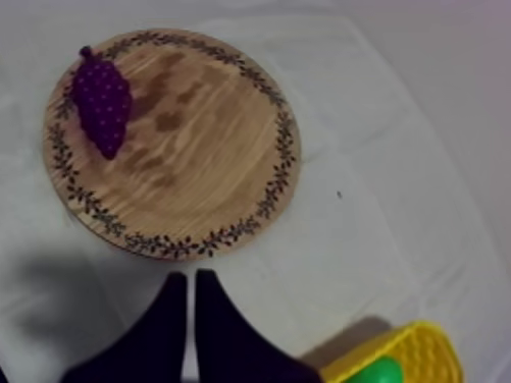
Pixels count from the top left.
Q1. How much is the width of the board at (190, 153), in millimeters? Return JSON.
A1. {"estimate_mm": 301}

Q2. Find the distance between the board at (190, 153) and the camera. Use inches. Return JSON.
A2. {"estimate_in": 17.8}

